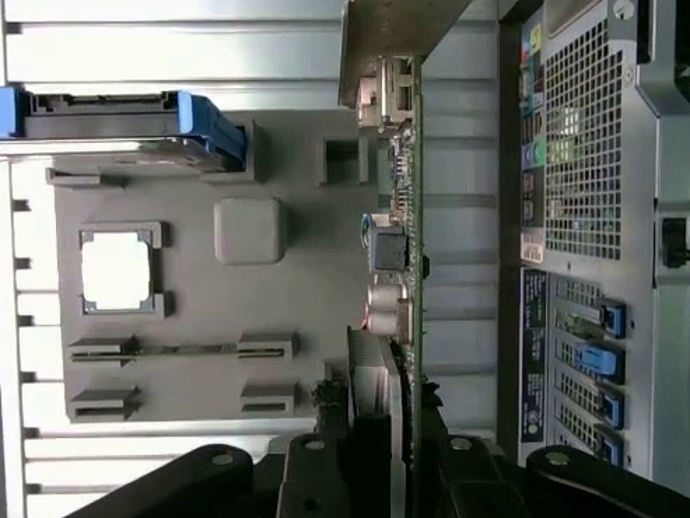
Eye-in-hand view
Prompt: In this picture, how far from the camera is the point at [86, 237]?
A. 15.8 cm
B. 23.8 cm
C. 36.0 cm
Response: C. 36.0 cm

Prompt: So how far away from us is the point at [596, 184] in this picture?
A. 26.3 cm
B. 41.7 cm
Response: A. 26.3 cm

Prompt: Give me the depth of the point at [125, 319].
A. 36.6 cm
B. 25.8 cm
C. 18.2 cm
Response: A. 36.6 cm

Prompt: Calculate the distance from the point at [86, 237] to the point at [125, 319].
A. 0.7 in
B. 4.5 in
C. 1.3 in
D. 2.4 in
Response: D. 2.4 in

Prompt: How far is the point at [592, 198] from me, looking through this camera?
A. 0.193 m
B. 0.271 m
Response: B. 0.271 m

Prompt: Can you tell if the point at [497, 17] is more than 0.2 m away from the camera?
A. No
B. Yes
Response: B. Yes

